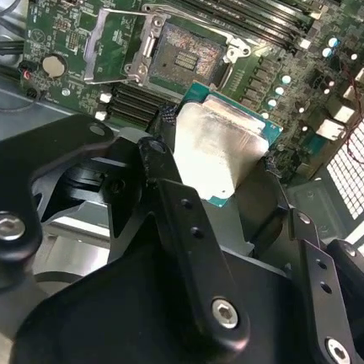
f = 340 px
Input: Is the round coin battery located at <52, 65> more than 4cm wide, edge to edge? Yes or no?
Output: no
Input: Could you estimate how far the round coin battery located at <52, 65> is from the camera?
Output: about 12.1in
